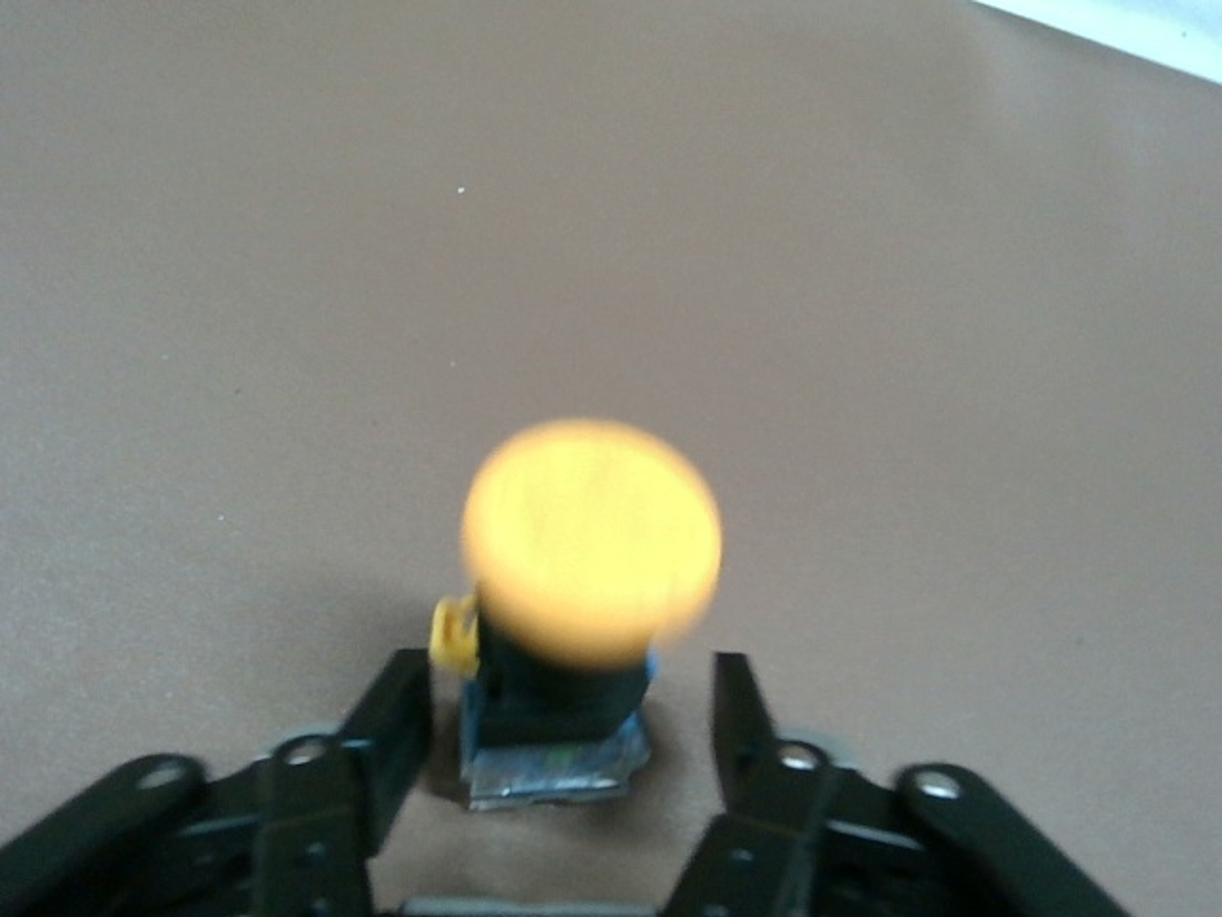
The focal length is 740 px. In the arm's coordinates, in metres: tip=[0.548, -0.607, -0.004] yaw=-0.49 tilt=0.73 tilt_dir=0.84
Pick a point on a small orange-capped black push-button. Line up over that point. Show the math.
Small orange-capped black push-button: at (568, 633)
Where the gripper would land: (570, 746)
Gap right in the picture ≈ -0.010 m
Gap up in the picture ≈ -0.001 m
Picture right, in the arm's axes = (cos(yaw), sin(yaw)) = (cos(-0.49), sin(-0.49)) = (0.882, -0.471)
Picture up, in the arm's axes = (-sin(yaw), cos(yaw)) = (0.471, 0.882)
Move = gap right × picture right + gap up × picture up = -0.010 × (0.882, -0.471) + (-0.001) × (0.471, 0.882) = (-0.009, 0.004) m
Target = tip + move = (0.548, -0.607) + (-0.009, 0.004) = (0.539, -0.603) m
Length of the move = √((-0.009)² + 0.004²) = 0.010 m
Lined up before moving (within 0.02 m)? 0.010 < 0.02, so yes
